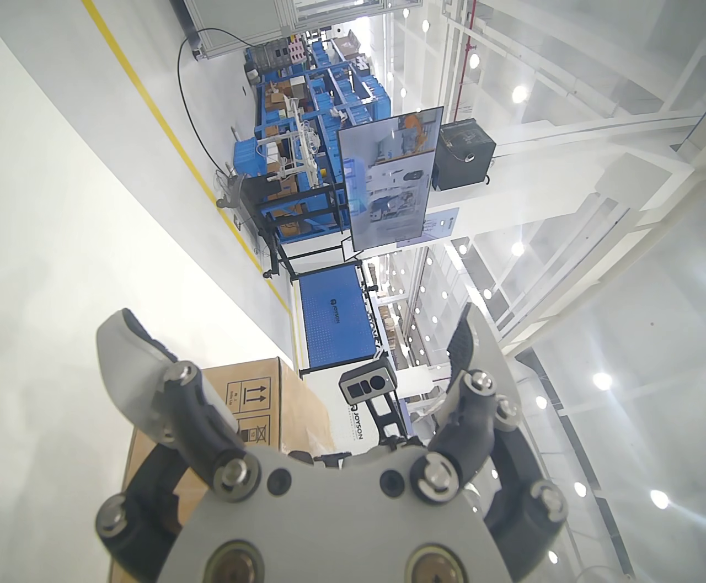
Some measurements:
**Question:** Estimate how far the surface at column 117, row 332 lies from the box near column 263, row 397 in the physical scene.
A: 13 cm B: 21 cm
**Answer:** B

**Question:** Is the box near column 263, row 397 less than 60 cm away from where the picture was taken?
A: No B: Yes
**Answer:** B

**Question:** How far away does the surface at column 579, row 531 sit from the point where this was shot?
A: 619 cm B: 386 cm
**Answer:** B

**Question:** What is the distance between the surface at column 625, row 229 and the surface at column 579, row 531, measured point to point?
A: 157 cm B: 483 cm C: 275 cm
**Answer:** B

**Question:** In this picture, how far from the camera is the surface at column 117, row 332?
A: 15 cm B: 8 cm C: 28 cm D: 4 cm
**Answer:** B

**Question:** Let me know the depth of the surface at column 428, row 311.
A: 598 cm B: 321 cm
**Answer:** A

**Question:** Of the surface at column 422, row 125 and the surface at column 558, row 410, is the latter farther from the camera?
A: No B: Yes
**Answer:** B

